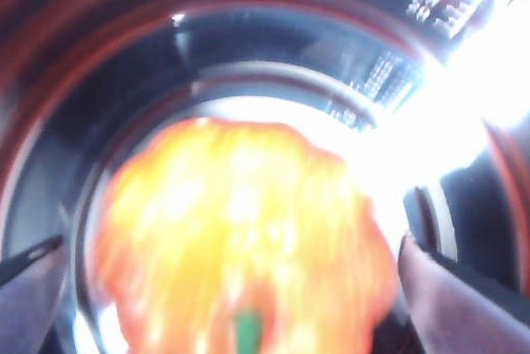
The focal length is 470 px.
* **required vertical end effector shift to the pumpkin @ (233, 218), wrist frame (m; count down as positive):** -0.02
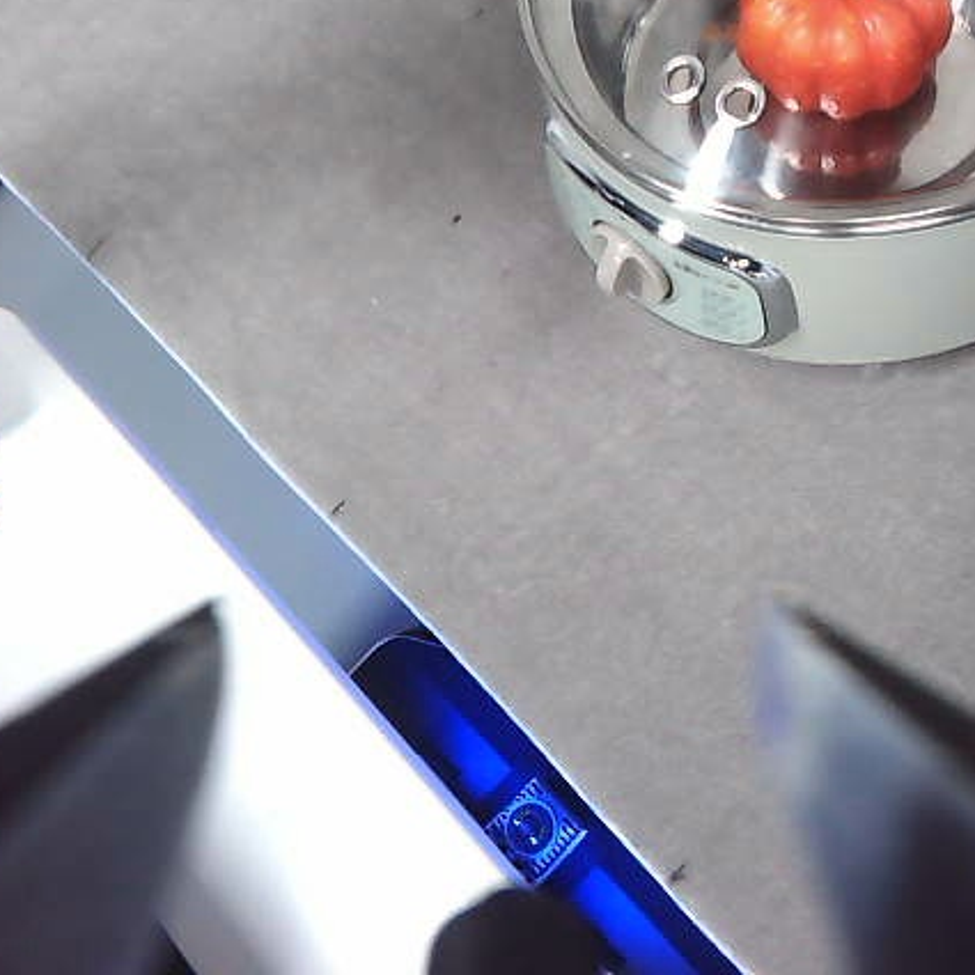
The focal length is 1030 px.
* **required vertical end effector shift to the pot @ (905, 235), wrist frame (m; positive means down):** -0.01
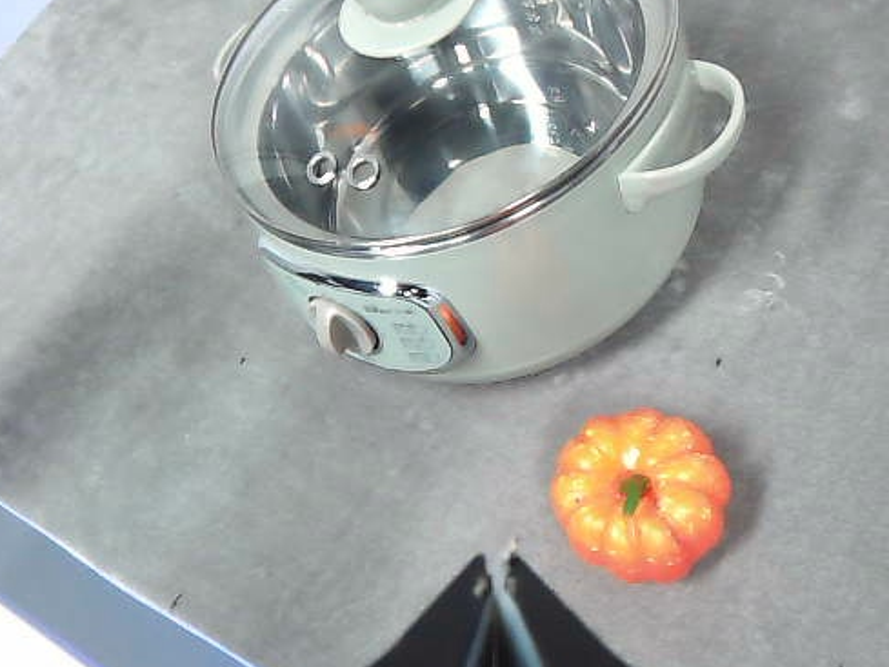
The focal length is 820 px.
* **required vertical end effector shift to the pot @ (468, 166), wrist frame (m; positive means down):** -0.03
